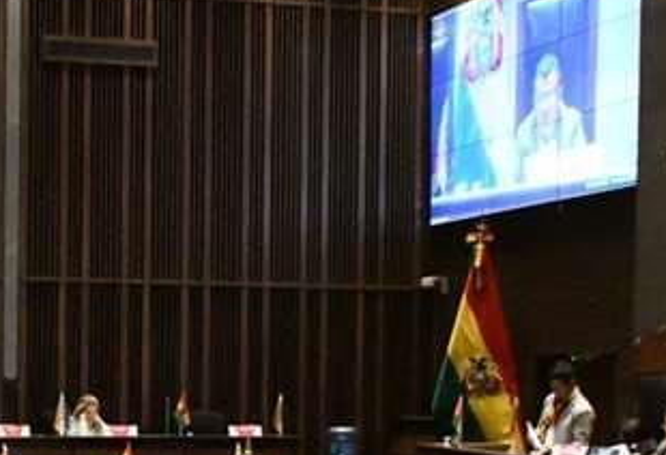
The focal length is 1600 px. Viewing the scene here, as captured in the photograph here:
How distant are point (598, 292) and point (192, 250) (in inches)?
160

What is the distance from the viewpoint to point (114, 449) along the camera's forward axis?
40.1 ft

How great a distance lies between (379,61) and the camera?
15.2m

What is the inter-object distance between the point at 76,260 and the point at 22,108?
143cm

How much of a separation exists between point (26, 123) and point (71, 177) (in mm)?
620

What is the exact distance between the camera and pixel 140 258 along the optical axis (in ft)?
47.3

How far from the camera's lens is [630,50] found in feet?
37.7

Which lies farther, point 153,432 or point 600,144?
point 153,432

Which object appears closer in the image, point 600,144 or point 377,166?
point 600,144

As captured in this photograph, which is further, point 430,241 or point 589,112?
point 430,241

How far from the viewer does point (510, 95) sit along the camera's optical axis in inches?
524

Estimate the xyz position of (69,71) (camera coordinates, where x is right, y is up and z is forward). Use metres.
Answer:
(-2.36, 1.39, 14.33)

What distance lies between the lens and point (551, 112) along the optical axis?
12.6 m

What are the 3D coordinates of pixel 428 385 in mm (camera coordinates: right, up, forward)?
(899, -1486, 14978)

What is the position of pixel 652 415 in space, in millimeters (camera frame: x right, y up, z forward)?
(1880, -1109, 9385)

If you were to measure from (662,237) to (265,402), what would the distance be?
4.97 meters

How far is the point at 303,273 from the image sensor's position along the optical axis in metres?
14.8

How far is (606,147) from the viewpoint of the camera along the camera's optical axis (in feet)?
38.7

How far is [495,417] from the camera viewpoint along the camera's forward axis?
9.54m

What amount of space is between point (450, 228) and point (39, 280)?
3739mm

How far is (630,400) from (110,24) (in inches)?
244
